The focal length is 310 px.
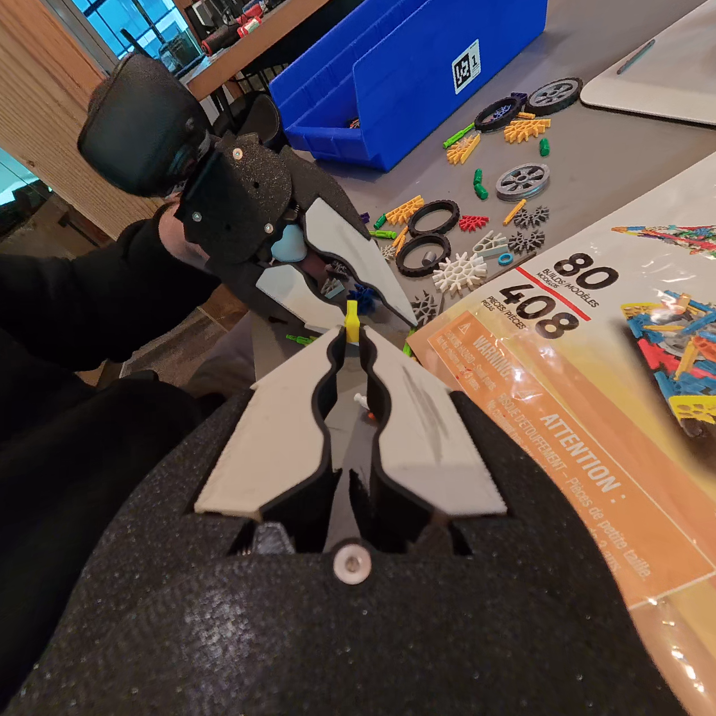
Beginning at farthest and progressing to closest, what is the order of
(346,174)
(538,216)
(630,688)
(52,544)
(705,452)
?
1. (346,174)
2. (538,216)
3. (52,544)
4. (705,452)
5. (630,688)

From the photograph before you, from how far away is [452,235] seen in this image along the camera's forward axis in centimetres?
26.4

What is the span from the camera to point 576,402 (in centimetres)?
14.2

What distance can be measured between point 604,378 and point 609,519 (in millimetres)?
61

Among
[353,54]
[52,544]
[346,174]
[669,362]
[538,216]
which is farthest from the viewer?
[353,54]

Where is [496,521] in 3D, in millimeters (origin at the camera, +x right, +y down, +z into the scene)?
(28, 32, 62)

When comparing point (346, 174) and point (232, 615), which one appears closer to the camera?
point (232, 615)

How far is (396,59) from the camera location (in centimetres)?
30.2

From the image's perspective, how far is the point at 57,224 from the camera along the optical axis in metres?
2.269

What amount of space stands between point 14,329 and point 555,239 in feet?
1.486

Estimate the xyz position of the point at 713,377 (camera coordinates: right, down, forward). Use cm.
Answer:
(14.7, 0.8, 13.2)

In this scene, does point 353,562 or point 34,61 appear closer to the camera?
point 353,562

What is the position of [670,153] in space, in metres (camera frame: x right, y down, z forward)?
(0.208, -0.136, 0.213)

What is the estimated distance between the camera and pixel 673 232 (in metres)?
0.176

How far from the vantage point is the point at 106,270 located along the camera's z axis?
29.8 centimetres

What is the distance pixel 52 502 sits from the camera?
17.4cm

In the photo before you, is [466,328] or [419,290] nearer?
[466,328]

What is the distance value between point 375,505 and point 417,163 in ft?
1.229

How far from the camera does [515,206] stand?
0.249m

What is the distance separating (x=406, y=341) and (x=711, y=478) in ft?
0.487

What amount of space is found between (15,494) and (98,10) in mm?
6615

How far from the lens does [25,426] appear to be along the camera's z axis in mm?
215

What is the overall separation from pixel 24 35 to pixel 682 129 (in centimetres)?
80.8
